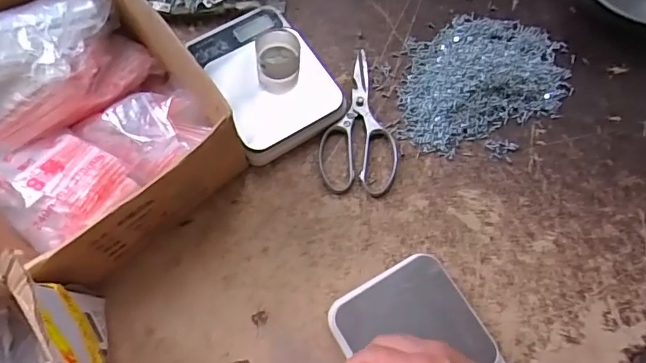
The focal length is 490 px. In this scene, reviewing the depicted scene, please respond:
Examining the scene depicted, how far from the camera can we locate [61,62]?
53.9cm

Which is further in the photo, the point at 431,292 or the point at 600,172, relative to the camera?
the point at 600,172

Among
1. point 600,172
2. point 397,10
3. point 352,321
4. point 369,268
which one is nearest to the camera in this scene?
point 352,321

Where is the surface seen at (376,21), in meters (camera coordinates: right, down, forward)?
(0.077, -0.229, 0.704)

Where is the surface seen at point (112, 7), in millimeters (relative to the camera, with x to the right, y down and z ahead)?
(-257, -213, 601)

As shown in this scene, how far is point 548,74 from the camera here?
2.161ft

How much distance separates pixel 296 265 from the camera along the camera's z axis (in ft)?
1.882

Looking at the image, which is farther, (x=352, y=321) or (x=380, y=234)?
(x=380, y=234)

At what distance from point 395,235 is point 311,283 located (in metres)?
0.115

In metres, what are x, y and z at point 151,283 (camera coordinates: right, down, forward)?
(-0.193, 0.114, 0.551)

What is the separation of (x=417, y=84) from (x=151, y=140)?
1.153 feet

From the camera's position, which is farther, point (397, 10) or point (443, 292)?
point (397, 10)

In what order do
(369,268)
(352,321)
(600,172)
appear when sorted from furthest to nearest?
(600,172)
(369,268)
(352,321)

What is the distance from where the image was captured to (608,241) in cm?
60.6

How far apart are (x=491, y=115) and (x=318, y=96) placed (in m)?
0.230

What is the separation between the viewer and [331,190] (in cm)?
60.7

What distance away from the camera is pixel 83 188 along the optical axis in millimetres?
518

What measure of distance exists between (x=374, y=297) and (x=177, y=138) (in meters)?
0.279

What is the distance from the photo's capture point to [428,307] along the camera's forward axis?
52.7cm

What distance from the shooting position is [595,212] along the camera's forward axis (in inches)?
24.32

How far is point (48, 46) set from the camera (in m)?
0.542

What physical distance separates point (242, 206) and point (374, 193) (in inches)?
6.38

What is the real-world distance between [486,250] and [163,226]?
1.260ft
